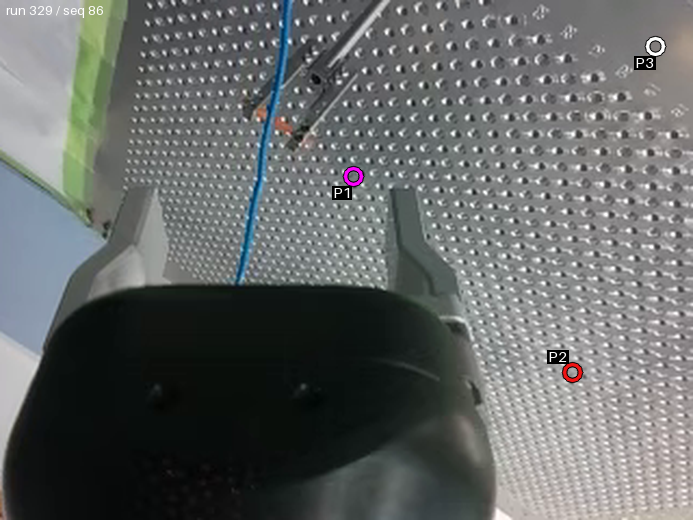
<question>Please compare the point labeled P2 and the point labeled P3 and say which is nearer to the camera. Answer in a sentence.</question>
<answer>Between the point labeled P2 and the point labeled P3, the one that comes first in depth is the point labeled P3.</answer>
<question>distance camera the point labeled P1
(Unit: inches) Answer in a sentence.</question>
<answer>The estimated depth of the point labeled P1 from the camera is 22.7 in.</answer>
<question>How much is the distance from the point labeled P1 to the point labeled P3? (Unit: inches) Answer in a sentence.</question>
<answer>distance from the point labeled P1 to the point labeled P3 is roughly 10.5 in</answer>
